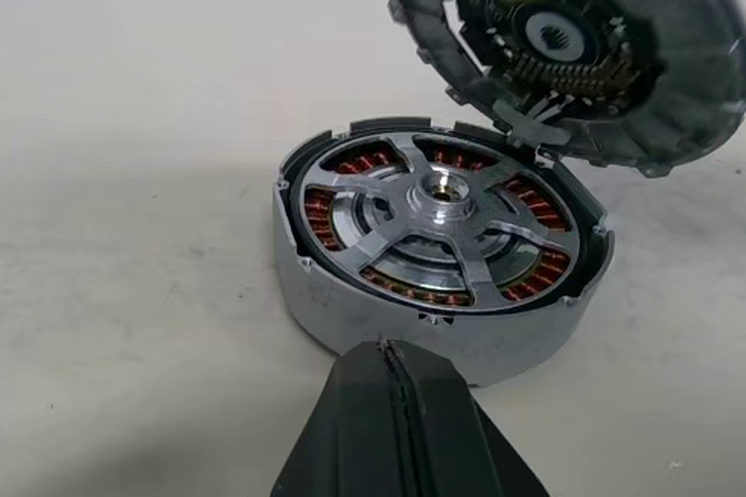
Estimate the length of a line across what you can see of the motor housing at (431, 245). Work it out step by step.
Real size ≈ 8.5 cm
Opposite edges: (275, 207), (597, 286)
Apparent size = sqrt((597 - 275)^2 + (286 - 207)^2) = 332 px
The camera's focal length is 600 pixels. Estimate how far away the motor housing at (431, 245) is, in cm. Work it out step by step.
Depth = focal length * real size / apparent size = 600 * 8.5 / 332 = 15.4 cm
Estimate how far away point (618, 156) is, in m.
0.15
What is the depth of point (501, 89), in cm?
16.5
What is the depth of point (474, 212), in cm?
16.6
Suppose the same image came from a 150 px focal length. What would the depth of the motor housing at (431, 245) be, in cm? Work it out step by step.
Depth = focal length * real size / apparent size = 150 * 8.5 / 332 = 3.8 cm
